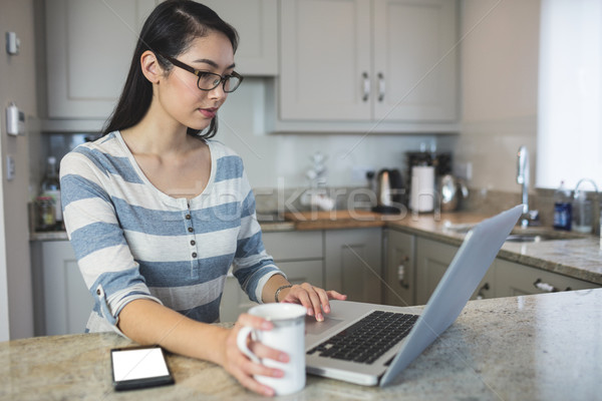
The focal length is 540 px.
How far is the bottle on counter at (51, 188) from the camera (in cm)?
272.5
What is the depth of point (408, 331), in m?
0.770
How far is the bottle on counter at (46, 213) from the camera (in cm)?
249.6
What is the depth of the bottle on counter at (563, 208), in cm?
231.4
